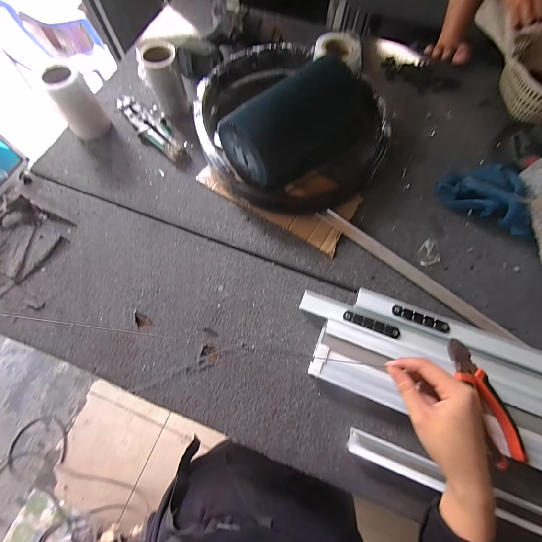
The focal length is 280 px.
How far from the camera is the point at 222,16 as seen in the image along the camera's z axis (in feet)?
1.915

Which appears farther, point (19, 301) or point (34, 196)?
point (34, 196)

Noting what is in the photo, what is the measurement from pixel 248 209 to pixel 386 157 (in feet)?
0.914

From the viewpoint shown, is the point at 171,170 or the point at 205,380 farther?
the point at 171,170

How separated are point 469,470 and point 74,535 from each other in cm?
154.2

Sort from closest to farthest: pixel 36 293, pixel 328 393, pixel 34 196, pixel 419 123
pixel 328 393
pixel 36 293
pixel 34 196
pixel 419 123

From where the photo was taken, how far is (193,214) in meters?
0.480

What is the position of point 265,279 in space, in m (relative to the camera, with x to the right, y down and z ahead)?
(-0.008, 0.014, 0.441)

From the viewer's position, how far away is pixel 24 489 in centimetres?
115.0

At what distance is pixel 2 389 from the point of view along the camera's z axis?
1.309 meters

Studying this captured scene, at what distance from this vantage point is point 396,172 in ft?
1.686

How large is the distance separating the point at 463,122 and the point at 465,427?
0.575 metres

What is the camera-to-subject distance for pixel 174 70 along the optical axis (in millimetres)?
494

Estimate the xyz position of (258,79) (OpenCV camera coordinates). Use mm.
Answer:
(-28, -416, 599)

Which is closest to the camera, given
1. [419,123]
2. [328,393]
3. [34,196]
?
[328,393]

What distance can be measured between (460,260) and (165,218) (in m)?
0.501

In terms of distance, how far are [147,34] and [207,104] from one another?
32.5 centimetres

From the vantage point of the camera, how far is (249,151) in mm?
406

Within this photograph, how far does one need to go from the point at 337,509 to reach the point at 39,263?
0.634 metres

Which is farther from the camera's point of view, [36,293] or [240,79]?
[240,79]

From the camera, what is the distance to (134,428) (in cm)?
124.6

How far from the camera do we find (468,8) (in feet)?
2.122

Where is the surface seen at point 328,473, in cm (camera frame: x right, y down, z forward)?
(7.5, 26.4, 36.0)
